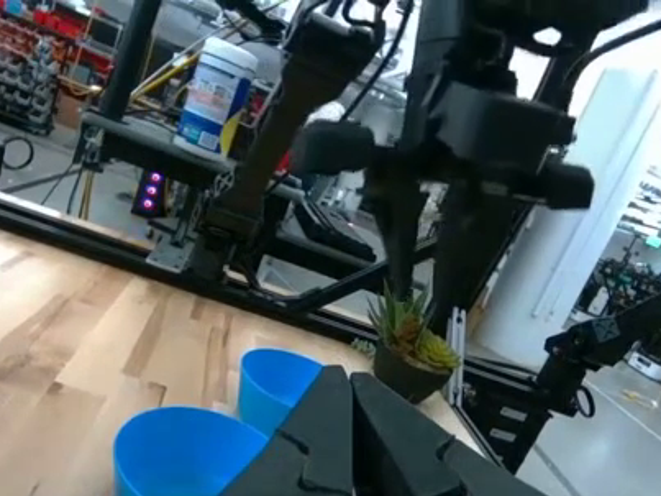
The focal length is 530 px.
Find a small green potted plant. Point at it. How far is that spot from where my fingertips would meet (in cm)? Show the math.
Where the fingertips would meet: pixel (356, 392), depth ≈ 11.0 cm
Small green potted plant: pixel (417, 360), depth ≈ 84.2 cm
Forward = object depth − fingertip depth = 84.2 − 11.0 = 73.2 cm
Right of the fingertips ≈ 16.5 cm
Down from the fingertips ≈ 7.7 cm
Straight-line distance = √(forward² + right² + down²) = √(73.2² + 16.5² + 7.7²) = 75.4 cm
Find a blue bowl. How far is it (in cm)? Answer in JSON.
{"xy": [187, 449], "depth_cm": 38.4}
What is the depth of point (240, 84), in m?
1.156
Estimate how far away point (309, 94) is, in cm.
58.9
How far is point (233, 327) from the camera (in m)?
0.883
